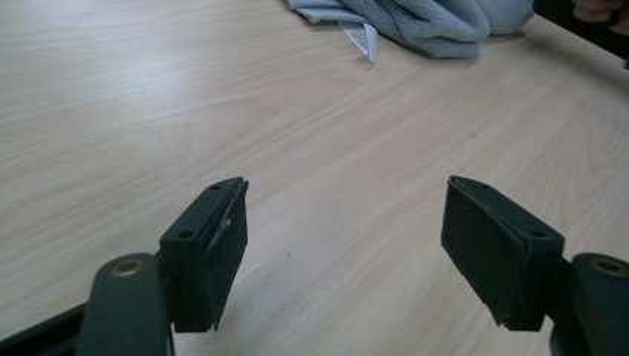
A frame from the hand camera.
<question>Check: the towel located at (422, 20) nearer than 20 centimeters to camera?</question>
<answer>no</answer>
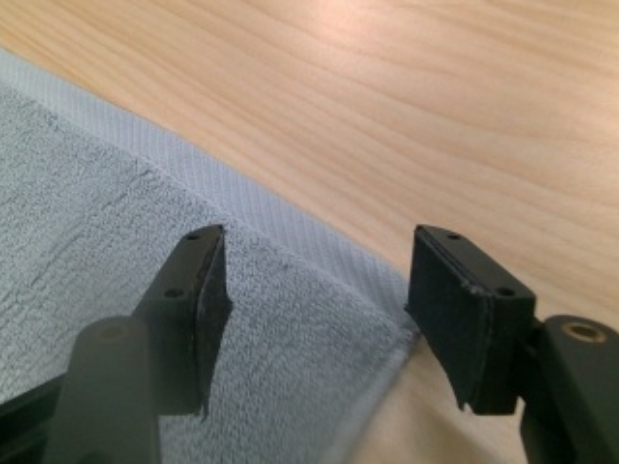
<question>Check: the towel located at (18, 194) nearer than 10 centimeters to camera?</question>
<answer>no</answer>
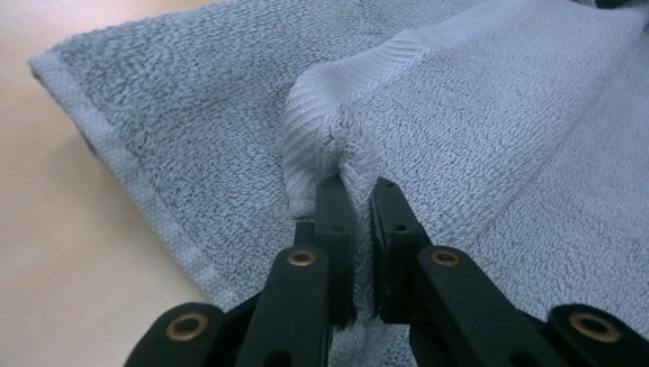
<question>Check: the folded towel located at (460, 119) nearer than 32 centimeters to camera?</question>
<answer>yes</answer>
